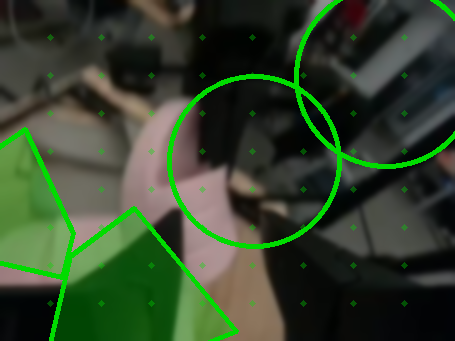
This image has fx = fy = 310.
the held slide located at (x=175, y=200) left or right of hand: Left
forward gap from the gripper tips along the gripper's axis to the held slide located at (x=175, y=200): 77mm
